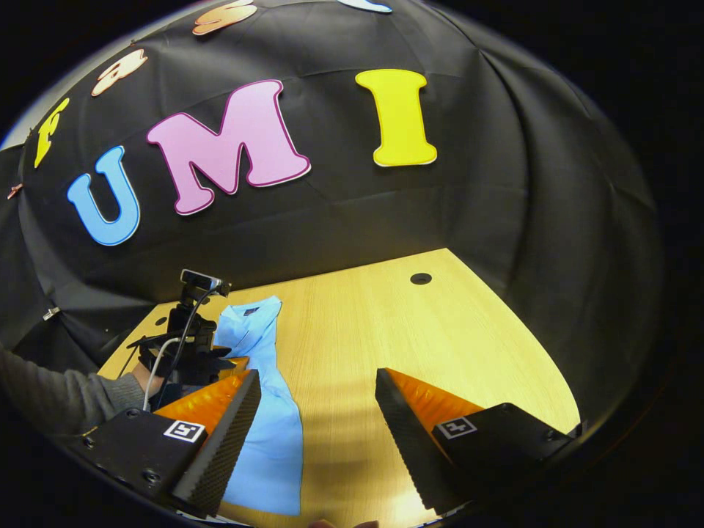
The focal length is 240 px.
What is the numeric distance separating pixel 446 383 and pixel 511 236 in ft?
1.885

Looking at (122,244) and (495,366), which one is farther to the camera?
(122,244)

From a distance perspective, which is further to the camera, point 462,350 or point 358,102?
point 358,102

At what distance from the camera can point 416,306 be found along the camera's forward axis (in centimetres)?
46.4

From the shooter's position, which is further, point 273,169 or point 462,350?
point 273,169

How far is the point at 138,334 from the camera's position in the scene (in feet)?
1.644

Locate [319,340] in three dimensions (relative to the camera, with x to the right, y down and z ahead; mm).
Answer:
(-59, 167, 427)

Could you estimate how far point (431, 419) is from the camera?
81mm

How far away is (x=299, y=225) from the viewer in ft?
1.882

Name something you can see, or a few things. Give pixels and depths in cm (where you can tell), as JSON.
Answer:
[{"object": "grey sleeve", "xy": [56, 400]}, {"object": "shirt", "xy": [265, 418], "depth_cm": 27.2}]

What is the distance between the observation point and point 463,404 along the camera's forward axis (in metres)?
0.089

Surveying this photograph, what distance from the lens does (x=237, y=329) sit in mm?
464

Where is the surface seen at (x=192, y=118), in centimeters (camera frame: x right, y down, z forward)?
(-34.9, -39.9, 35.2)

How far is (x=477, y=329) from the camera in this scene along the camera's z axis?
371 mm

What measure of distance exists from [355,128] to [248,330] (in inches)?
21.96

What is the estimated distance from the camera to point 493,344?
330mm

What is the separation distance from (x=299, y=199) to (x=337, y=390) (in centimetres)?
46.6

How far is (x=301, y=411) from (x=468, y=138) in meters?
0.728
